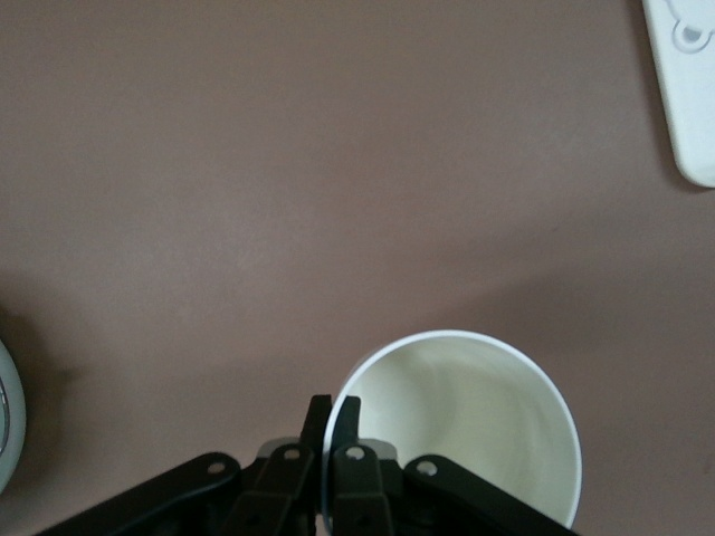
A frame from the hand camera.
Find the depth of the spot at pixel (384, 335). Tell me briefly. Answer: Looks like 15.3in.
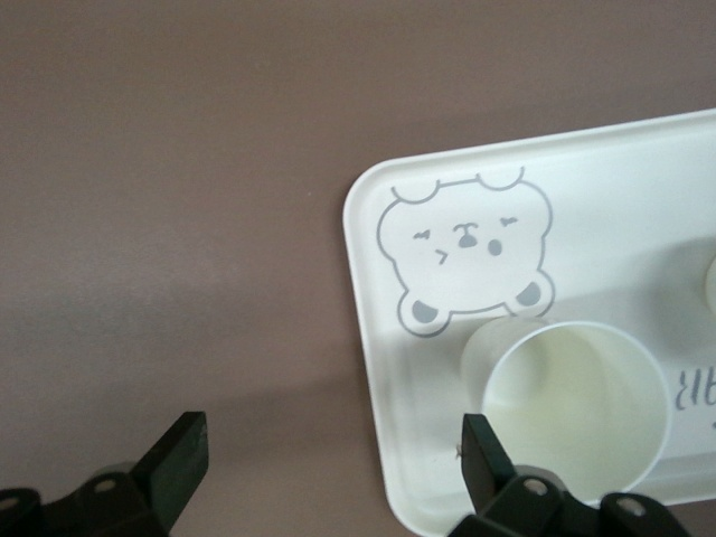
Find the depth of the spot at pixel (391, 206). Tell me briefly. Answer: Looks like 10.0in.
